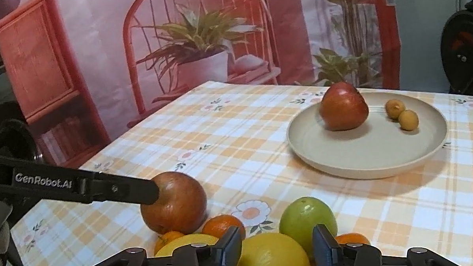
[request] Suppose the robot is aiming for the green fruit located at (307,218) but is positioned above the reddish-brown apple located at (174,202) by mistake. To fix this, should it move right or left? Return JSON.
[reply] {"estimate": "right"}
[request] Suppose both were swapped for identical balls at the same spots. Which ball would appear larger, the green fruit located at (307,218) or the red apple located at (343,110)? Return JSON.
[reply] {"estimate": "the green fruit"}
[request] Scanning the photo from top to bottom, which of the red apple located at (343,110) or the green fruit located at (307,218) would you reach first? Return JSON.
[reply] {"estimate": "the red apple"}
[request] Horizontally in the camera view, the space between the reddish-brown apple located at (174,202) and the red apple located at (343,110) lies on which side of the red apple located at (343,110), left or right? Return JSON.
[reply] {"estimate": "left"}
